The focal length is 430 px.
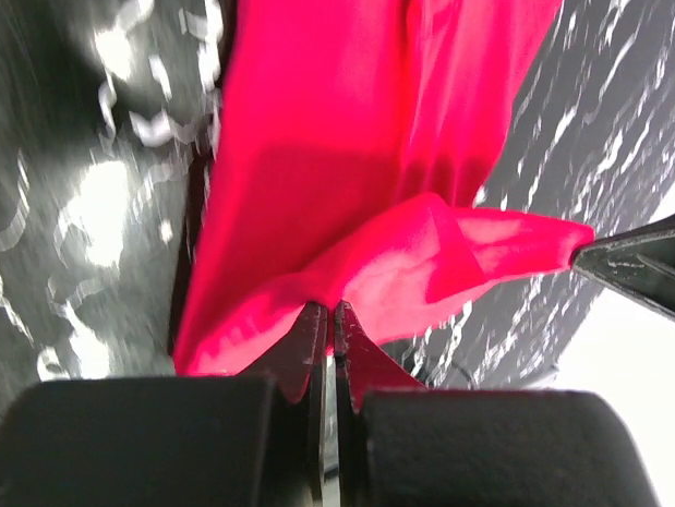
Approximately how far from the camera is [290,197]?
0.696ft

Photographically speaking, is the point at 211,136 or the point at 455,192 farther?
the point at 455,192

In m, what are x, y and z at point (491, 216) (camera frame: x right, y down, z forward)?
(0.086, -0.021, 0.236)

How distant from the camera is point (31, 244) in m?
0.168

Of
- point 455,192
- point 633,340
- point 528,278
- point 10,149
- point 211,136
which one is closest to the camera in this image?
point 10,149

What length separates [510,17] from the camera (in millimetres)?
237

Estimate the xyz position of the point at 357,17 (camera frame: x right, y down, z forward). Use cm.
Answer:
(0.9, -10.5, 18.8)

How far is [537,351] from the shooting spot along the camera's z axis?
2.097 ft

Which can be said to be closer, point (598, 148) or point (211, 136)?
point (211, 136)

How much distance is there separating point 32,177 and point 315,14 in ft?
0.423

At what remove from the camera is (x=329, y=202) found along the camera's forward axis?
0.225 metres

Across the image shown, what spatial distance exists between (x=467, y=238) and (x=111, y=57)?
0.605 feet

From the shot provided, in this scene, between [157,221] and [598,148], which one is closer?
[157,221]

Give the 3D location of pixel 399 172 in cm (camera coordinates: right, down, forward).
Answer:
(3.6, -4.6, 24.4)

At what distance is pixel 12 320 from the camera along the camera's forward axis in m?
0.179

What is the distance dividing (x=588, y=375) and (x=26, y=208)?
2.813 ft

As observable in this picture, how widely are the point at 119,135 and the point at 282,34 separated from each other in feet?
0.256

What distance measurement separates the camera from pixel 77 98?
15.3 centimetres

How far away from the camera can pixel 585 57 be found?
1.043 feet

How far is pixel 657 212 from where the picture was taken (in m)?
0.618

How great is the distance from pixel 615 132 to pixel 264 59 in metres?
0.385

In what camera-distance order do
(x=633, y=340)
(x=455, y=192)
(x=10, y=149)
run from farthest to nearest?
1. (x=633, y=340)
2. (x=455, y=192)
3. (x=10, y=149)

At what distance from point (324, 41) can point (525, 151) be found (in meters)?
0.218
